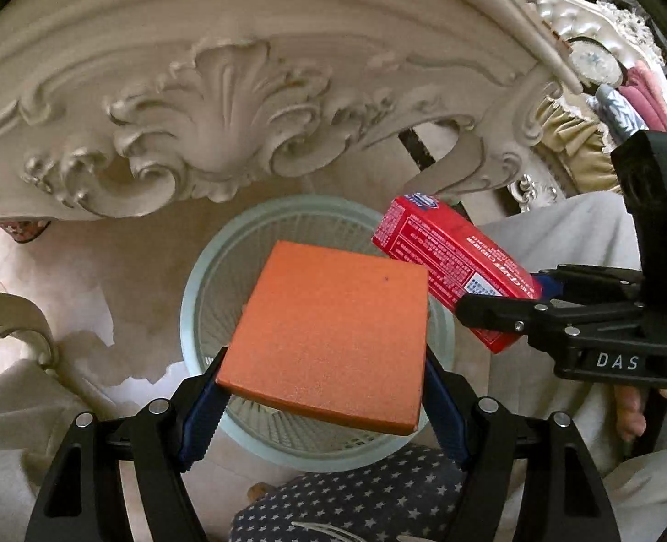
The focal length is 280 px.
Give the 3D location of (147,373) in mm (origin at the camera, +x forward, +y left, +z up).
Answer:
(347, 289, -158)

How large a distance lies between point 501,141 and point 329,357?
1.151ft

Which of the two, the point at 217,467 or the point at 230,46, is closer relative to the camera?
the point at 230,46

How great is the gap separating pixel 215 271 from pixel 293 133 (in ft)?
0.43

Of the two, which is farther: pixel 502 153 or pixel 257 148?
pixel 502 153

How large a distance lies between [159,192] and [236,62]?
0.319 feet

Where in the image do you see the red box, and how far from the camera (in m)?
[452, 263], 0.141 m

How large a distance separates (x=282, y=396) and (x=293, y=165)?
169 millimetres

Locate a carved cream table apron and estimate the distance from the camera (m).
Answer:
[214, 112], 0.121 m

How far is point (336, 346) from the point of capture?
0.307 feet

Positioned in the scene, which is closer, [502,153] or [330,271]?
[330,271]

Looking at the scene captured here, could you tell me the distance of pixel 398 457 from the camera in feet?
0.73

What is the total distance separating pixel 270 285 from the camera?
11.0 centimetres

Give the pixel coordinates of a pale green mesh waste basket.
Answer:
(204, 281)

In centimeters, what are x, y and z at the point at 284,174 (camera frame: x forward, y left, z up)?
(20.3, 3.7, 7.3)

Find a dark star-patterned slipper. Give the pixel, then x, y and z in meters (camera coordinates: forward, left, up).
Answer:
[346,515], at (0.158, -0.013, -0.190)

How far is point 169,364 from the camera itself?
365mm

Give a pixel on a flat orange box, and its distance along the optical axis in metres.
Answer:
[333,332], 0.097 metres

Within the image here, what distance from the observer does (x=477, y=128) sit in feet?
0.94

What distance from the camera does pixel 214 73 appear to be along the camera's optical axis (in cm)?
9.8

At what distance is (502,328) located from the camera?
114mm

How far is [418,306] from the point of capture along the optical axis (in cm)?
10.4
